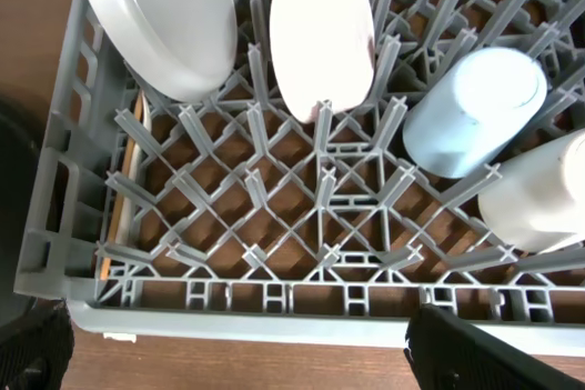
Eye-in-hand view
Test item: indicate whether the white cup near x=550, y=196 is located left or right of the gripper. right
Which direction and how far sideways to align the fingertips with the blue cup near x=472, y=112? (Unit: centimetres) Positive means right. +14.8
Homework: in the wrist camera image, how far above or below the gripper axis is the blue cup near x=472, y=112? (Unit: centimetres) Count down as positive. -2.0
